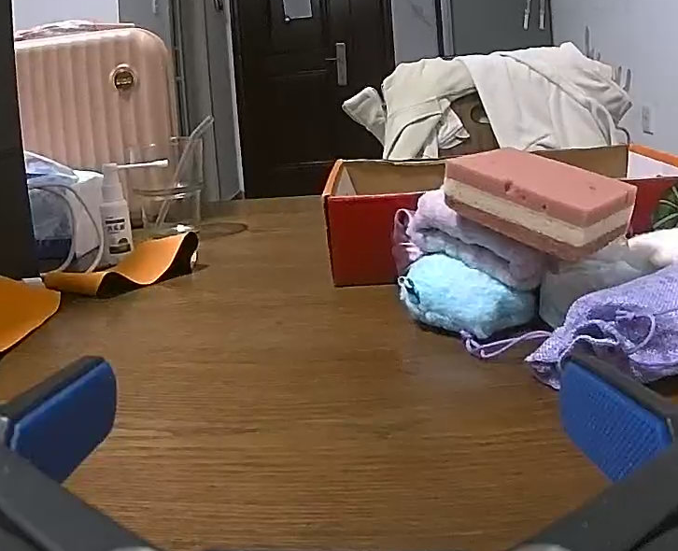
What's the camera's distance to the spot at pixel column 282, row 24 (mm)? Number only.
4908
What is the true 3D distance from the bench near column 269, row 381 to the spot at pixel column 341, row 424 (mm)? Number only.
69
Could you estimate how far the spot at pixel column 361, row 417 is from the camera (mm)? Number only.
341
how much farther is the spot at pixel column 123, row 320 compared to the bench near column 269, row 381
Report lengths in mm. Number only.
110
